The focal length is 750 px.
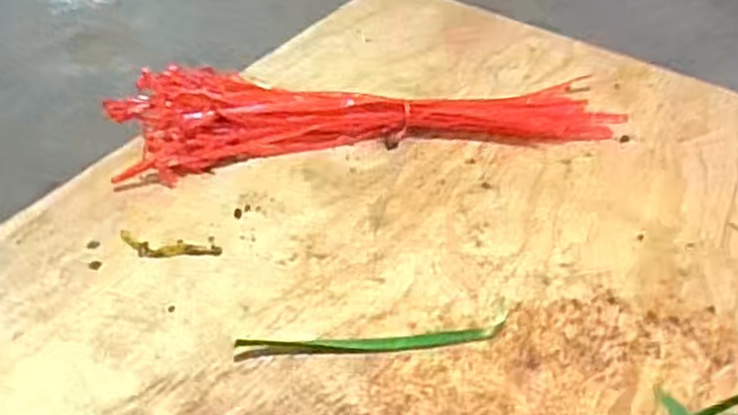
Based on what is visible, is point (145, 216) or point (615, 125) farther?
point (615, 125)

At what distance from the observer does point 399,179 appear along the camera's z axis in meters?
0.506

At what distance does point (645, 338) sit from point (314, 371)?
0.617ft

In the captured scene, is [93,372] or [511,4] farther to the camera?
[511,4]

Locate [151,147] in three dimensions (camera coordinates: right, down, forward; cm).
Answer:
(-14.6, -4.0, 50.0)

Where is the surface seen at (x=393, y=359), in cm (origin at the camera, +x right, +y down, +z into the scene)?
(1.3, 7.9, 38.8)

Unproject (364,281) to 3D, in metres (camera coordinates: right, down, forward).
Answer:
(-0.003, 0.043, 0.430)

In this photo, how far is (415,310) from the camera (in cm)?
41.9

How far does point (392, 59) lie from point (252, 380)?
348 mm

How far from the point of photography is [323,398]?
0.367 metres

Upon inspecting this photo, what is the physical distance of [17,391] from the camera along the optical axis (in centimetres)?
35.0

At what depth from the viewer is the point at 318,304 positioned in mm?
413

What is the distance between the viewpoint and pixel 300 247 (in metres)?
0.444

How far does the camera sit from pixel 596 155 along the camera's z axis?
0.559 metres

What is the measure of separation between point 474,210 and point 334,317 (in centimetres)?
13.5

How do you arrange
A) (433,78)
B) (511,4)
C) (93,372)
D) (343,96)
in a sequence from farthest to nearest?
(511,4) > (433,78) > (343,96) > (93,372)

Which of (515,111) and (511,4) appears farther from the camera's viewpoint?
(511,4)

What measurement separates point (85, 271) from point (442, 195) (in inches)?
8.98

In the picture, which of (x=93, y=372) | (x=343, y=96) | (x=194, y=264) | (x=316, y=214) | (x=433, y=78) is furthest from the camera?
(x=433, y=78)

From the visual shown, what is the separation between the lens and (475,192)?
508 millimetres

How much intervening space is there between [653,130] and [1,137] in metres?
1.151

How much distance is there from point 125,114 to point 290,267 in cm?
19.1

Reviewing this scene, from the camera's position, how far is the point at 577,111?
23.17 inches
